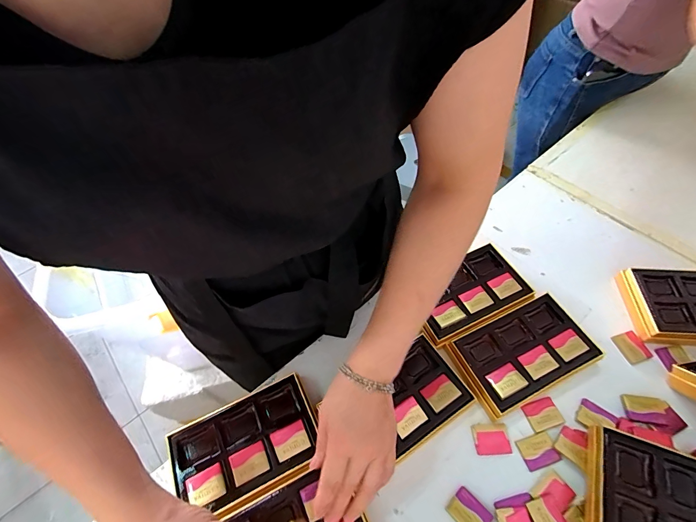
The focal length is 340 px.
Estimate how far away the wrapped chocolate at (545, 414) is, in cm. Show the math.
Edges: (534, 400), (551, 428)
Physical span: about 4.0 cm
Span in pixels = sqrt((551 - 534)^2 + (428 - 400)^2) = 33 px
Distance = focal length * physical span / span in pixels = 340 * 4.0 / 33 = 41.2 cm
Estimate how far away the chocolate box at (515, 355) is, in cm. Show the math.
Edges: (468, 385), (575, 322)
Physical span: about 16.4 cm
Span in pixels = sqrt((575 - 468)^2 + (385 - 322)^2) = 124 px
Distance = focal length * physical span / span in pixels = 340 * 16.4 / 124 = 45.0 cm
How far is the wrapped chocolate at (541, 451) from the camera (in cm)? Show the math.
Edges: (530, 435), (546, 466)
Physical span: about 4.0 cm
Span in pixels = sqrt((546 - 530)^2 + (466 - 435)^2) = 35 px
Distance = focal length * physical span / span in pixels = 340 * 4.0 / 35 = 38.9 cm
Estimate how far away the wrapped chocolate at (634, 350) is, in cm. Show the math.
Edges: (621, 333), (643, 361)
Physical span: about 4.9 cm
Span in pixels = sqrt((643 - 621)^2 + (361 - 333)^2) = 36 px
Distance = focal length * physical span / span in pixels = 340 * 4.9 / 36 = 46.3 cm
